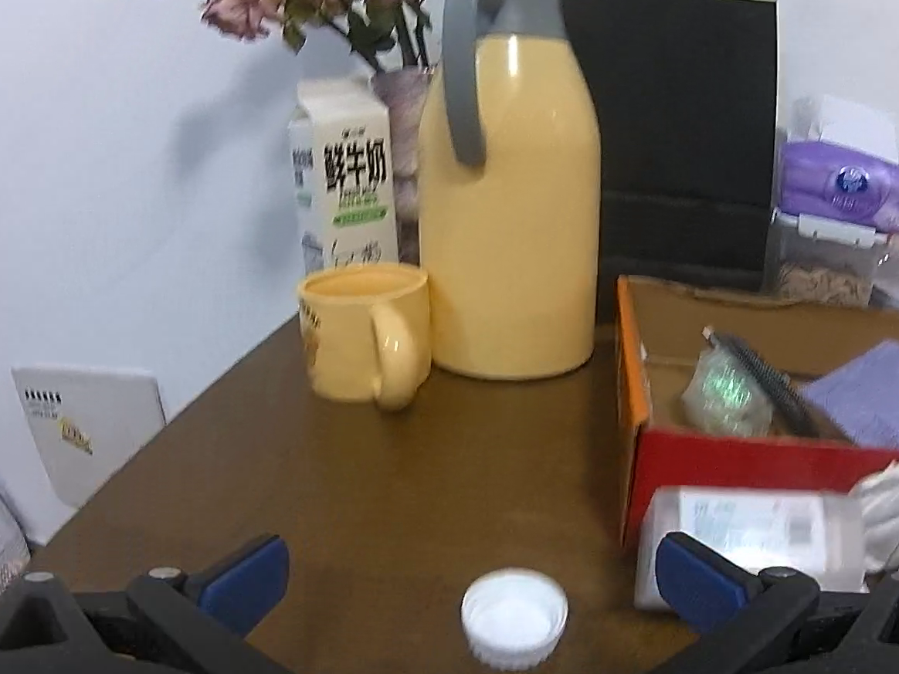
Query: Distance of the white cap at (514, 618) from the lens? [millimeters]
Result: Around 207 mm.
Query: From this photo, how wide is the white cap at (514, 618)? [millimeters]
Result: Maybe 40 mm.
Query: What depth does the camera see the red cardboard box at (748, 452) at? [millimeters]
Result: About 214 mm.
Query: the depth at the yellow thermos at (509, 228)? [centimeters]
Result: Approximately 37.7 cm.
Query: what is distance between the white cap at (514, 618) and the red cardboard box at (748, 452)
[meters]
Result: Best guess: 0.114 m.
